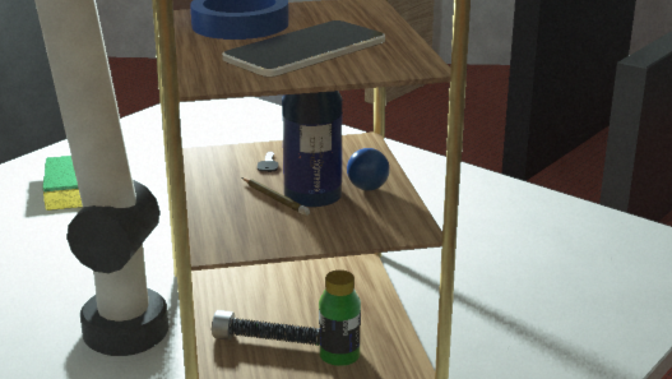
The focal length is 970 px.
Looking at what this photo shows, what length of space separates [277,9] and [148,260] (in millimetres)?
422

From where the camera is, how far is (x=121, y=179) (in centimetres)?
98.9

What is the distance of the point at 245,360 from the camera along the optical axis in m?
1.041

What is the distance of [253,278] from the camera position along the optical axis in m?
1.189

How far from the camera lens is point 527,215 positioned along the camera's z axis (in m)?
1.353

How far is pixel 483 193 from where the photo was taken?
1.412 meters

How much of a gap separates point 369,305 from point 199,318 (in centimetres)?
19.7

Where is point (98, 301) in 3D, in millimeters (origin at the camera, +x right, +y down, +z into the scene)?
(-260, 124, 1053)

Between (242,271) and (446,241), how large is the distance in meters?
0.357

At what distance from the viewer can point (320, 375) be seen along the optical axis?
40.15 inches

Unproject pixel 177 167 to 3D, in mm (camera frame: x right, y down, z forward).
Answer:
(-138, -19, 837)

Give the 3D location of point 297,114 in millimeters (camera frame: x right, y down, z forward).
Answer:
(-38, -74, 956)

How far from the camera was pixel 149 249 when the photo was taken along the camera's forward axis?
1.261 metres

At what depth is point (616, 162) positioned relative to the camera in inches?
107.28

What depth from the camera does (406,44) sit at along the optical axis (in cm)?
94.4

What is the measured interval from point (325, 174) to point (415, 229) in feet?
0.348

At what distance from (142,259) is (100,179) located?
4.45 inches
